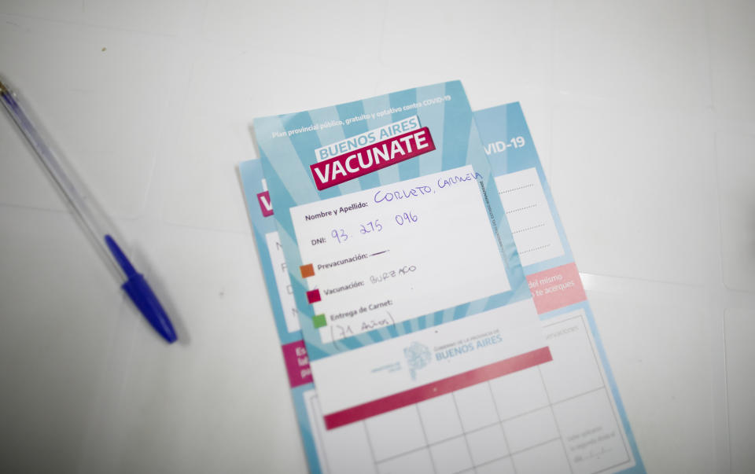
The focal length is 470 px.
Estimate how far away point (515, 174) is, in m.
0.237
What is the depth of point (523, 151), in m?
0.240
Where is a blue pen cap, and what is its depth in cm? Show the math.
Location: (142, 294)
Endpoints: (105, 236), (172, 342)
Size in the image = sqrt((172 - 105)^2 + (342 - 236)^2) = 125 px
Real size: about 5.7 cm
Depth = focal length * real size / size in the image = 470 * 5.7 / 125 = 21.4 cm
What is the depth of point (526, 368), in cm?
22.0
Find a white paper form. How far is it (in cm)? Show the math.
Location: (396, 251)
Endpoints: (351, 103), (439, 395)
Size in the image = sqrt((439 - 351)^2 + (395 - 103)^2) = 305 px
Real size: about 14.6 cm
Depth = focal length * real size / size in the image = 470 * 14.6 / 305 = 22.5 cm
